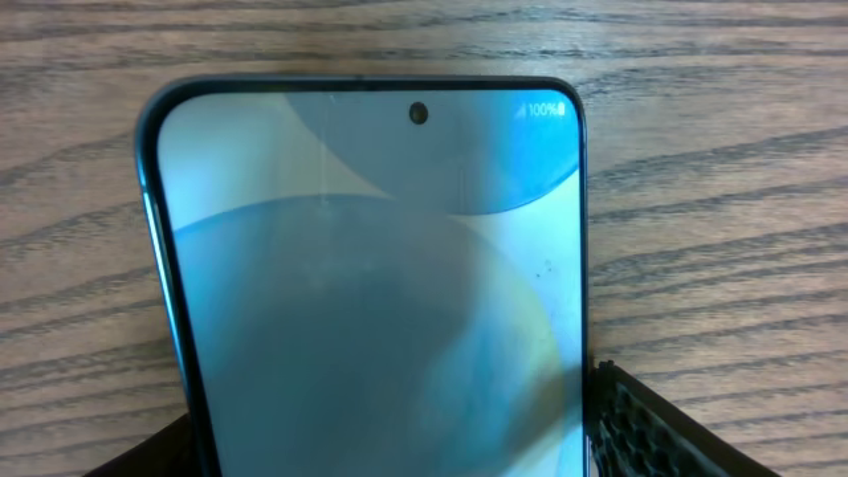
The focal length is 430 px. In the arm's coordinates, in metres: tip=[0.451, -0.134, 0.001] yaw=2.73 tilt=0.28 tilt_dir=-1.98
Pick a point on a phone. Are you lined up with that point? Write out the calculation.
Phone: pixel (366, 200)
Where the gripper would land: (420, 391)
Gap right in the image ≈ -0.009 m
Gap up in the image ≈ 0.043 m
Image right, in the arm's axes = (cos(yaw), sin(yaw)) = (cos(2.73), sin(2.73)) = (-0.916, 0.400)
Image up, in the arm's axes = (-sin(yaw), cos(yaw)) = (-0.400, -0.916)
Move = gap right · image right + gap up · image up = -0.009 · (-0.916, 0.400) + 0.043 · (-0.400, -0.916) = (-0.009, -0.043) m
New position = tip + move = (0.451, -0.134) + (-0.009, -0.043) = (0.442, -0.177) m
Length of the move = √((-0.009)² + (-0.043)²) = 0.044 m
Lined up (within 0.02 m)? 0.044 ≥ 0.02, so no
